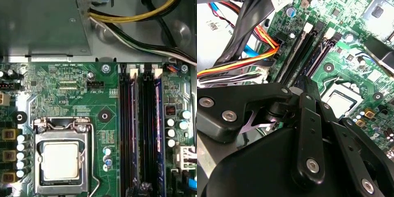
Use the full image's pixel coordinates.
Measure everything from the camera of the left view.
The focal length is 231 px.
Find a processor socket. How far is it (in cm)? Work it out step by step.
Location: (61, 160)
Endpoints: (63, 117), (63, 194)
Apparent span = 194 - 117 = 77 px
Physical span ≈ 6.6 cm
Distance from the camera = focal length * physical span / apparent span = 231 * 6.6 / 77 = 19.8 cm
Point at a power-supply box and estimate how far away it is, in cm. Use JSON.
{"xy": [8, 5], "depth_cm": 12.6}
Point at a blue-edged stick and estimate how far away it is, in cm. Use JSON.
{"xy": [158, 133], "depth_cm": 19.1}
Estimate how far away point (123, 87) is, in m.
0.208
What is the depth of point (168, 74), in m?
0.214
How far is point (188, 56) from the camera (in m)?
0.205
